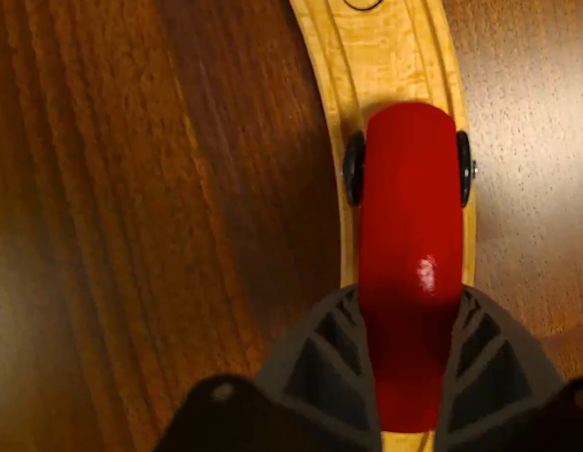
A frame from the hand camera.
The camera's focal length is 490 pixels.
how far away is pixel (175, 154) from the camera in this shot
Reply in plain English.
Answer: 0.158m.
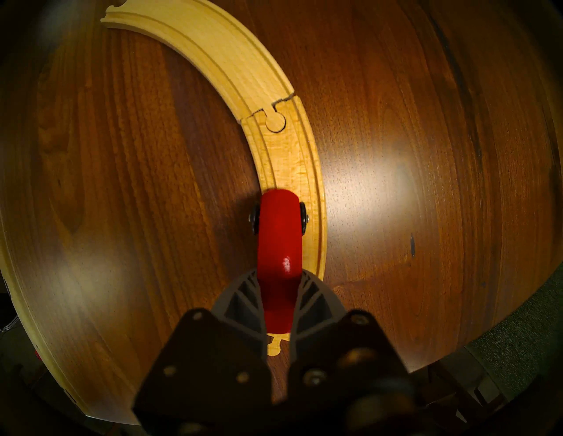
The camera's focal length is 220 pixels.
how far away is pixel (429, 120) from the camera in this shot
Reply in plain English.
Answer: 0.143m.
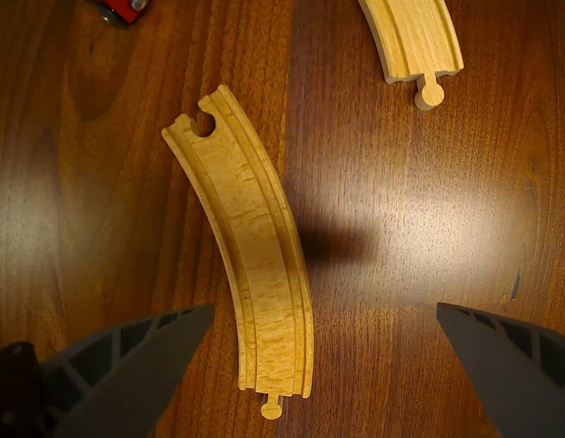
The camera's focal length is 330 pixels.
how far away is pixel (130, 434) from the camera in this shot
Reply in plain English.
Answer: 0.072m.
